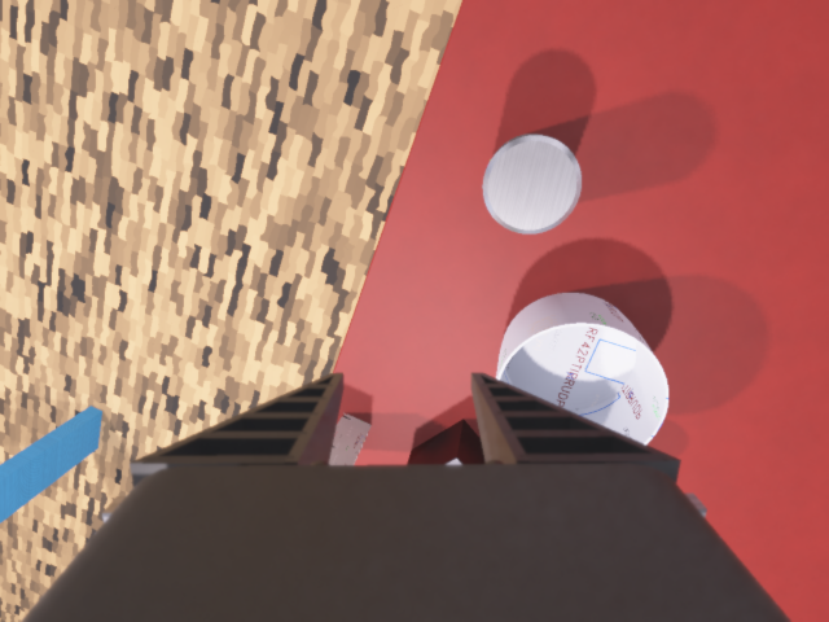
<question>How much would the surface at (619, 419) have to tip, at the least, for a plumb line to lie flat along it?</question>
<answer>around 2 degrees</answer>
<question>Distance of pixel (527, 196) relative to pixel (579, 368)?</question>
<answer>around 23.5 centimeters</answer>
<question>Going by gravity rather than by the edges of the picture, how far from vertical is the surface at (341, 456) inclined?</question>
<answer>around 0 degrees</answer>
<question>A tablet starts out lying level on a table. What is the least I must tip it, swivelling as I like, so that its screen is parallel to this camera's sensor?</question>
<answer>around 23 degrees</answer>
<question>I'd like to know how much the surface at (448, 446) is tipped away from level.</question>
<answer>around 90 degrees</answer>
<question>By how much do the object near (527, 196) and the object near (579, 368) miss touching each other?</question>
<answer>around 8.5 centimeters</answer>
